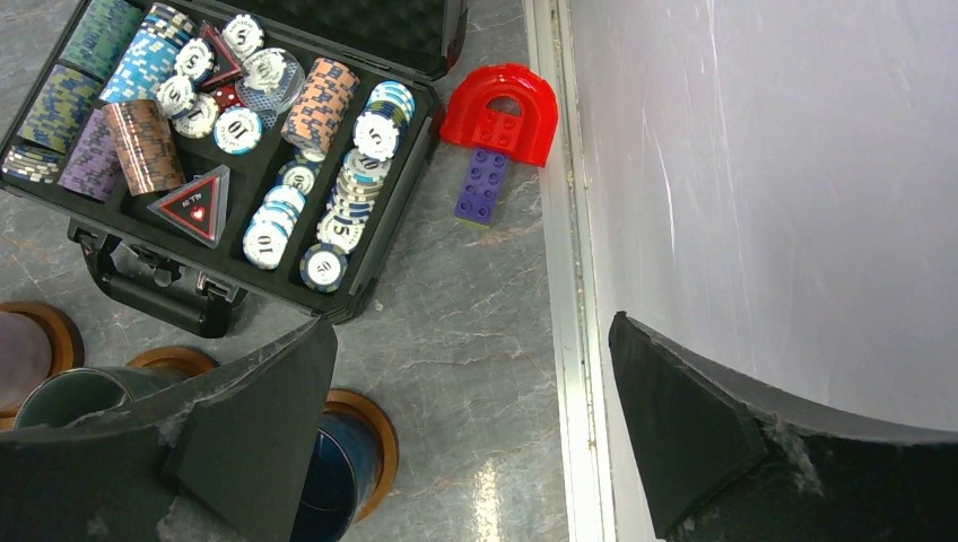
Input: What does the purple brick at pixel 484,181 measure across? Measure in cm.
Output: Looks like 3.1 centimeters.
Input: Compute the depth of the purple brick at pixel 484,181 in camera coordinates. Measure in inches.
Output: That's 16.6 inches.
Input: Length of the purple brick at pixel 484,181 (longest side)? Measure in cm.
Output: I'd guess 6.4 centimeters.
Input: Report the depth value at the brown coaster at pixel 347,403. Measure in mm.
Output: About 405 millimeters.
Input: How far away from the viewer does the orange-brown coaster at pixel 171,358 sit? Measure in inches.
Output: Its depth is about 16.4 inches.
